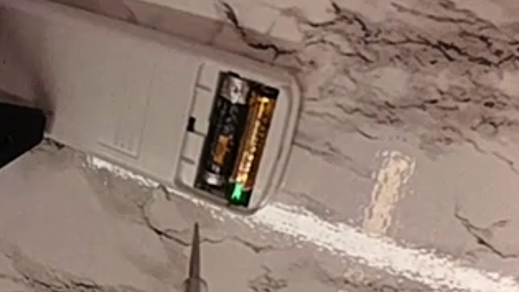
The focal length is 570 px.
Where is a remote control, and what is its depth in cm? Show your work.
Position in the image: (107, 91)
Edge pixels: (117, 163), (161, 32)
Size in pixels = sqrt((161 - 117)**2 + (163 - 32)**2) = 138 px
Actual size ~ 5.2 cm
Distance = focal length * actual size / size in pixels = 570 * 5.2 / 138 = 21.5 cm
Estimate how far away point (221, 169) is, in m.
0.20
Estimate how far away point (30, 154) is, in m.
0.26
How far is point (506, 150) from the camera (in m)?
0.17
